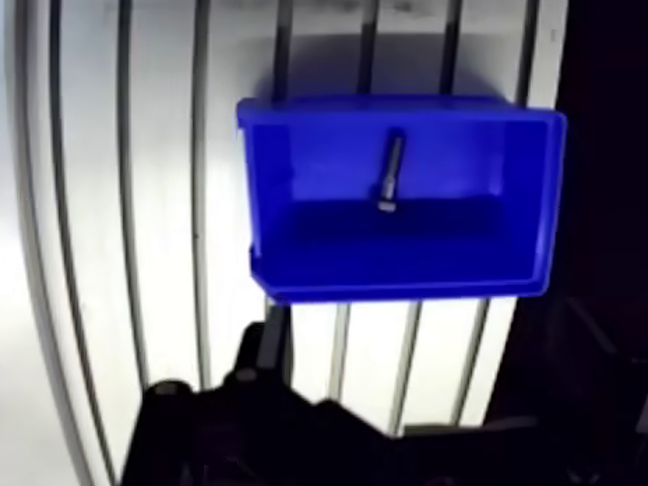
Question: What's the camera's distance to pixel (111, 340)?
Answer: 381 millimetres.

Question: Estimate how far from the lens pixel (298, 176) is.
Answer: 330 millimetres.

Question: Give me the range from the camera to pixel (592, 157).
Answer: 1254 millimetres.

Question: Can you measure pixel (35, 302) to pixel (180, 388)?
Answer: 300 millimetres.

Question: what is distance of pixel (133, 372) to the camera
Answer: 392 millimetres.

Question: Let me know whether pixel (282, 374) is farther from the camera than 290 millimetres. Return a boolean.
Answer: False

